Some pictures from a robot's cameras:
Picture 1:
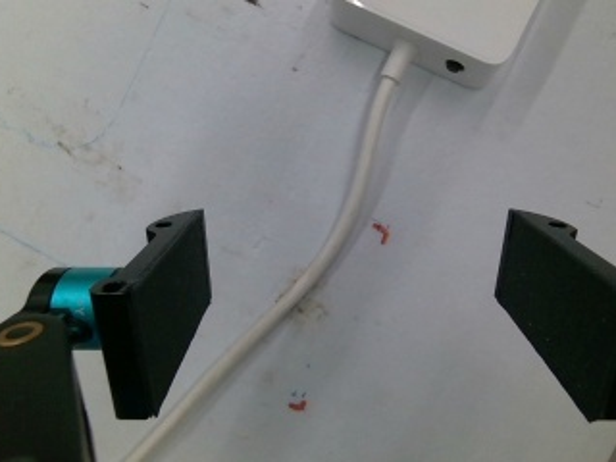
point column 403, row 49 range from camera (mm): 189
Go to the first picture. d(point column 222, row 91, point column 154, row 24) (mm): 52
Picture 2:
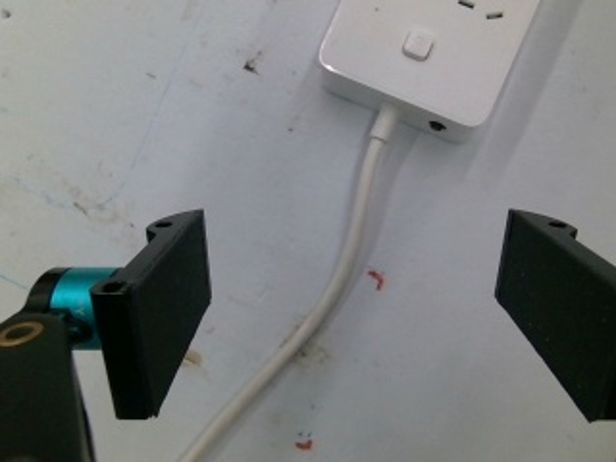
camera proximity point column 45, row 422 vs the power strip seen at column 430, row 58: point column 45, row 422
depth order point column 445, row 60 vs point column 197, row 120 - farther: point column 197, row 120
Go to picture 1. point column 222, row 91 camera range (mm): 216
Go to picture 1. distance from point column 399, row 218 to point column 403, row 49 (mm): 79
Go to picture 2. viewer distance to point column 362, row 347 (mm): 222
